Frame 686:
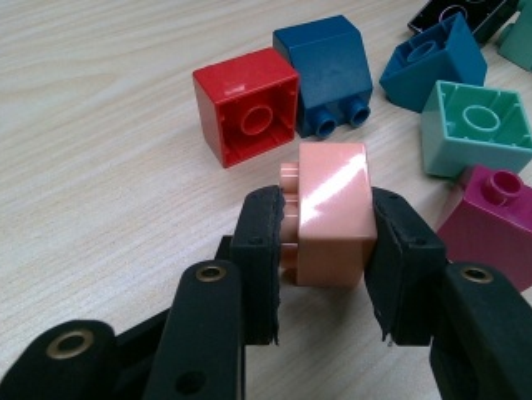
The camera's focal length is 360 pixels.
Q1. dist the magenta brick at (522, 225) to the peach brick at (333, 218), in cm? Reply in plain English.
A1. Straight-line distance, the magenta brick at (522, 225) to the peach brick at (333, 218): 5.2 cm.

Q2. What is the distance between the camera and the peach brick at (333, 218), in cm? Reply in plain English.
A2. The peach brick at (333, 218) sits 8.6 cm from the camera.

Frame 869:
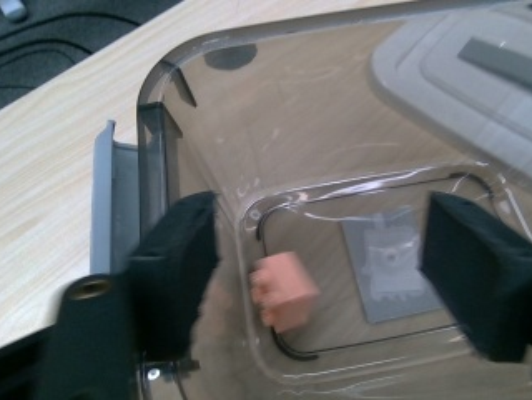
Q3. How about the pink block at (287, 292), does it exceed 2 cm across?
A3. Yes.

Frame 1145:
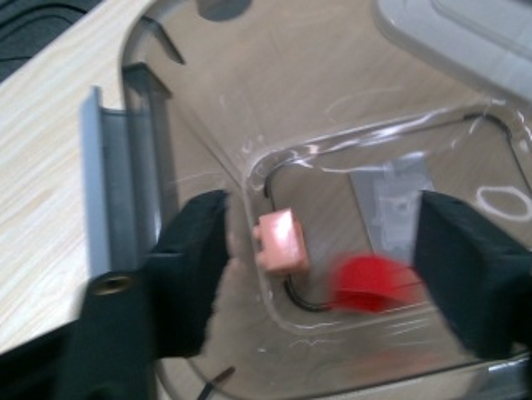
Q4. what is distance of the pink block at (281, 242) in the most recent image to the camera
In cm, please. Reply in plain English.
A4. Relative to the camera, the pink block at (281, 242) in the most recent image sits at a depth of 20.4 cm.

